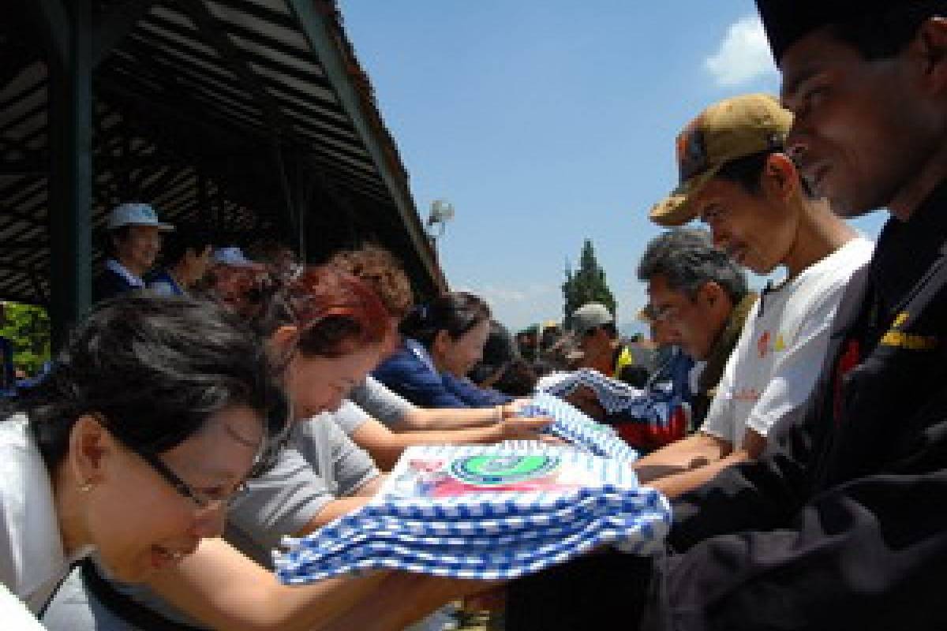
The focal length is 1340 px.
Compare the depth of the tan baseball cap at <720, 147> and the white cap at <136, 217>; which is closer to the camera? -> the tan baseball cap
How far is the man wearing tan cap at <757, 242> from me, looking through this camera? -> about 2.18m
Distance of the folded cloth with logo at <484, 517> from camera < 3m? Reply YES or NO. -> YES
What's the length of the vector from the folded cloth with logo at <484, 517> to the woman's eyeglasses at <189, 488>? -> about 0.45m
